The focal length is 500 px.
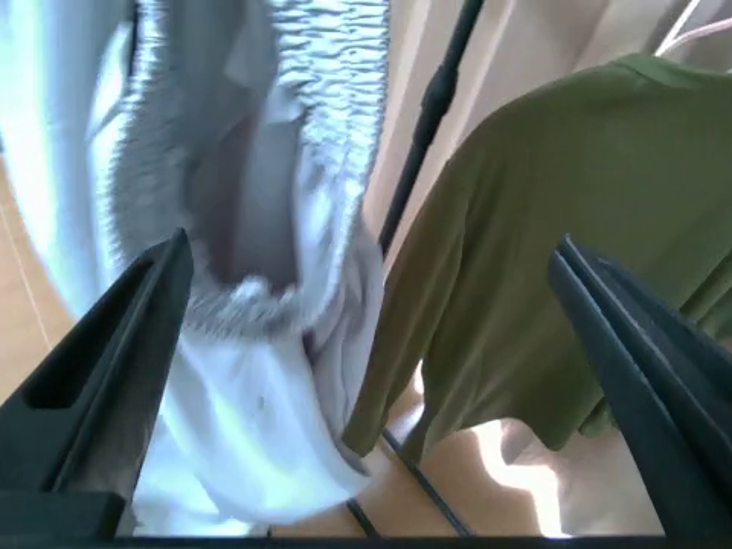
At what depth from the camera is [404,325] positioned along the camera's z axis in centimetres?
50.0

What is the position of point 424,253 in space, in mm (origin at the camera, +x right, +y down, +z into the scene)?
(53, -19, 453)

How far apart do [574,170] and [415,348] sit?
0.23 m

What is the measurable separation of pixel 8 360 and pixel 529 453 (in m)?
1.19

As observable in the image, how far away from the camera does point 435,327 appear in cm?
51.6

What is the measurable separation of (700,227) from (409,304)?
26.0 cm

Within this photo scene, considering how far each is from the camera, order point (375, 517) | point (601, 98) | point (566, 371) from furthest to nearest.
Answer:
point (375, 517), point (566, 371), point (601, 98)

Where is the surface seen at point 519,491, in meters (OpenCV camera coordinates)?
(0.327, 0.465, 1.074)

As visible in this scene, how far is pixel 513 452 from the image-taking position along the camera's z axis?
107.6 cm

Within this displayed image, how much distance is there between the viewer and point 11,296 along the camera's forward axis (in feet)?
3.90

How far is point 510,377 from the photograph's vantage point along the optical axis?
0.63 m

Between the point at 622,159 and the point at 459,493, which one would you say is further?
the point at 459,493

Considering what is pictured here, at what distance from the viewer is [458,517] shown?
101.9 centimetres

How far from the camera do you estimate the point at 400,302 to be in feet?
1.60

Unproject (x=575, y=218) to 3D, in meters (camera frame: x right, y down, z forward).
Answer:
(0.184, -0.049, 0.446)

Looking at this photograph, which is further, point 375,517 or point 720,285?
point 375,517

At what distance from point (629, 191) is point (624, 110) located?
0.244ft

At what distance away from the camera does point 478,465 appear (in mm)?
1092

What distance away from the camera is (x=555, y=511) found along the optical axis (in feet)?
3.41

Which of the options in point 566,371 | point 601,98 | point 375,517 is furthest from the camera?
point 375,517

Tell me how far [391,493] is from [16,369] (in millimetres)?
887

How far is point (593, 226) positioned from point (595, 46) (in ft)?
1.10
